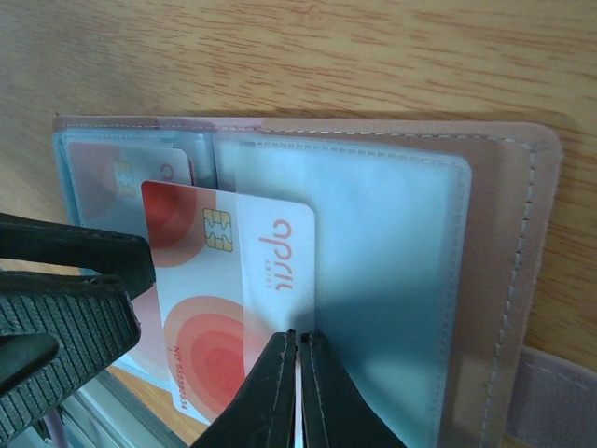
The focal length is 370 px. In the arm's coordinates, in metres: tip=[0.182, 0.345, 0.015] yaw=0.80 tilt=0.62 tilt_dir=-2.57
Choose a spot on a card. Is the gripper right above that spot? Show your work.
Card: pixel (233, 254)
Spot straight below the gripper: (298, 351)
Gap right in the picture: about -0.018 m
Gap up in the picture: about 0.024 m
Picture right, in the arm's axes = (cos(yaw), sin(yaw)) = (cos(0.80), sin(0.80)) = (0.697, 0.717)
Picture up, in the arm's axes = (-sin(yaw), cos(yaw)) = (-0.717, 0.697)
Move = gap right * picture right + gap up * picture up = -0.018 * (0.697, 0.717) + 0.024 * (-0.717, 0.697) = (-0.030, 0.004) m
New position = tip + move = (0.182, 0.345) + (-0.030, 0.004) = (0.152, 0.349) m
Length of the move = sqrt((-0.030)^2 + 0.004^2) = 0.030 m
Lined up (within 0.02 m)? 0.030 >= 0.02, so no
